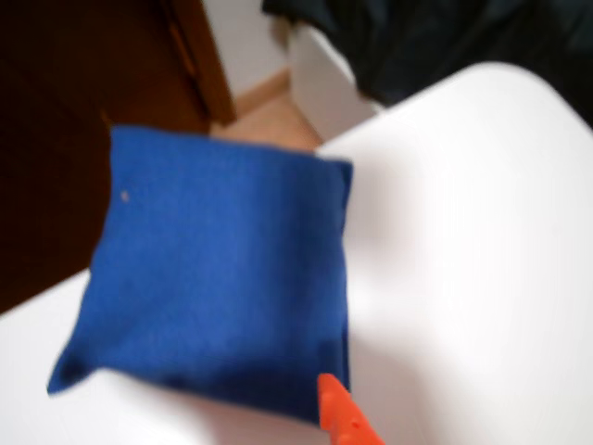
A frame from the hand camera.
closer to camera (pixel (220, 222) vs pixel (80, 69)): pixel (220, 222)
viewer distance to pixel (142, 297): 11 cm
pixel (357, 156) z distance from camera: 14 cm
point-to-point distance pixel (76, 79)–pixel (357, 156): 45 cm
